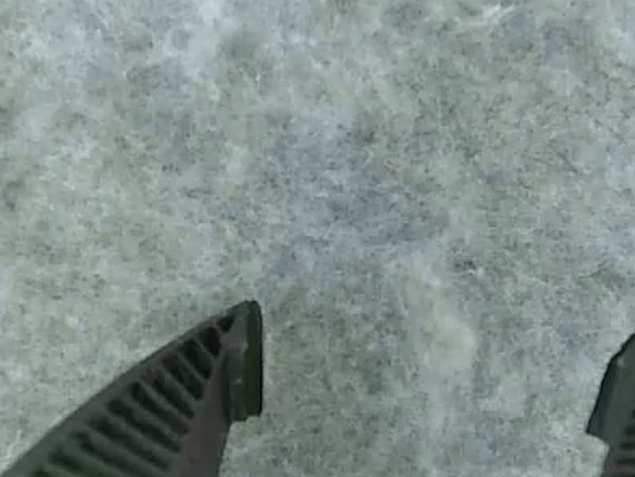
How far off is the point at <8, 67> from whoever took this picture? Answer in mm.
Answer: 134 mm.
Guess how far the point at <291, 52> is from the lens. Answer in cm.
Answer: About 14.8 cm.
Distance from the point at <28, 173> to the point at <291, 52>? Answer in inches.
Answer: Roughly 2.2 in in a straight line.
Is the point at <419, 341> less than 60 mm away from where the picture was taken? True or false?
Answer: false
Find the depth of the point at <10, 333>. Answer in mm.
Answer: I'd estimate 130 mm.
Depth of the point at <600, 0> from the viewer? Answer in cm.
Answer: I'd estimate 17.0 cm.
